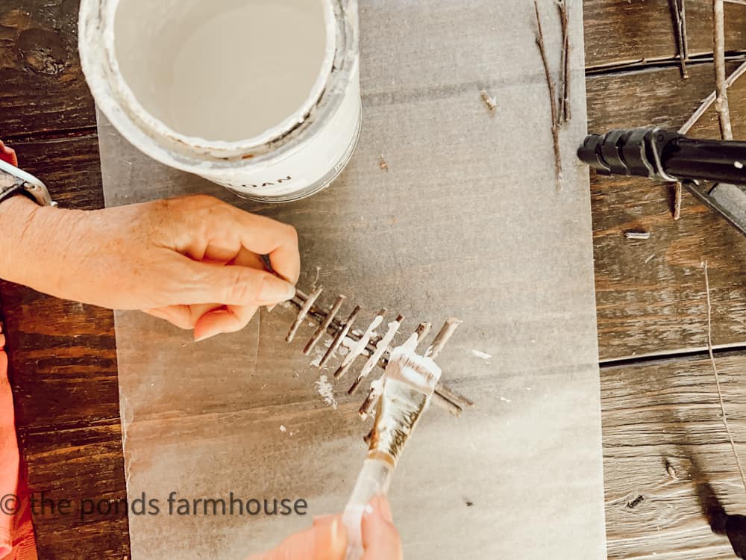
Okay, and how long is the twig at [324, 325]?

4.1 cm

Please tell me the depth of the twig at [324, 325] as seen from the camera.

46.3 cm

